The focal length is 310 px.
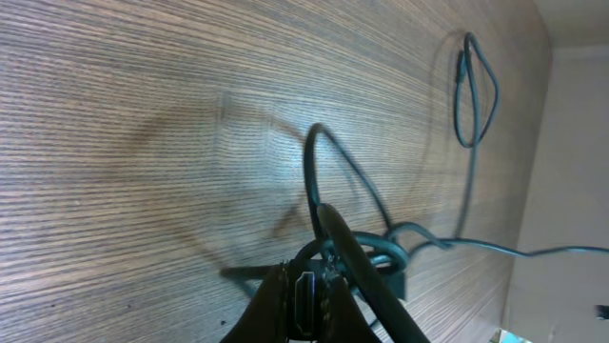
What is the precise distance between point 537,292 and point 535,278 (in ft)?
0.124

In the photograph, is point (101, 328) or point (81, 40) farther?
point (101, 328)

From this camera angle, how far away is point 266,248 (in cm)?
21.4

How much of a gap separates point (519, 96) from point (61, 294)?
0.754 m

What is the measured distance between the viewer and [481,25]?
1.391 feet

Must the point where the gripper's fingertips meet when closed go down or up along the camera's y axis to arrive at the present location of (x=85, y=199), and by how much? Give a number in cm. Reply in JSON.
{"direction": "up", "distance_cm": 2.2}

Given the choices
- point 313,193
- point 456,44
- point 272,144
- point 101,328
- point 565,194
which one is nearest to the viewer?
point 101,328

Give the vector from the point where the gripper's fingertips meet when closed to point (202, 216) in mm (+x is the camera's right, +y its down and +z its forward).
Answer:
(-58, -8, 81)

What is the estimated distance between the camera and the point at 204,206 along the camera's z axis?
176 millimetres

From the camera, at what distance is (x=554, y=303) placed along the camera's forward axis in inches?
31.49

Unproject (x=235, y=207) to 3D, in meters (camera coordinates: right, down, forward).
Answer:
(-0.043, 0.021, 0.191)

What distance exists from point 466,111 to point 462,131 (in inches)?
1.12

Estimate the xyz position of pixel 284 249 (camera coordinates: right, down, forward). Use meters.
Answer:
(-0.015, 0.056, 0.226)

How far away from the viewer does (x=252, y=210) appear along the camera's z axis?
0.657 feet

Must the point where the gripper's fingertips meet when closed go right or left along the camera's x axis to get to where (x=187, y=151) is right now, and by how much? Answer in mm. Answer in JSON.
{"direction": "left", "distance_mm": 62}

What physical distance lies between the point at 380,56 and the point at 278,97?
0.121 m

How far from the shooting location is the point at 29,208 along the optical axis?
123 millimetres

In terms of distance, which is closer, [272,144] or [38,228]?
[38,228]

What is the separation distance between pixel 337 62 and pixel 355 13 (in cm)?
4.3

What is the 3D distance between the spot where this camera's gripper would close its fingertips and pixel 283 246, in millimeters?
131

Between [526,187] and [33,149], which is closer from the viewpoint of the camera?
[33,149]

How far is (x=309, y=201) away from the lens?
235 mm

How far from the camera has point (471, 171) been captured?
48.6cm

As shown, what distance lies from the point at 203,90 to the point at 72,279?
108 mm

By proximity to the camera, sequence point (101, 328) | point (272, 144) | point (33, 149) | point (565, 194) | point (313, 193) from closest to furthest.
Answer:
1. point (33, 149)
2. point (101, 328)
3. point (272, 144)
4. point (313, 193)
5. point (565, 194)

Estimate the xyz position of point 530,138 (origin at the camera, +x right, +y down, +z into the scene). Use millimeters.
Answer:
(554, -83, 751)

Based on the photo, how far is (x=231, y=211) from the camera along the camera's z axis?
0.621 feet
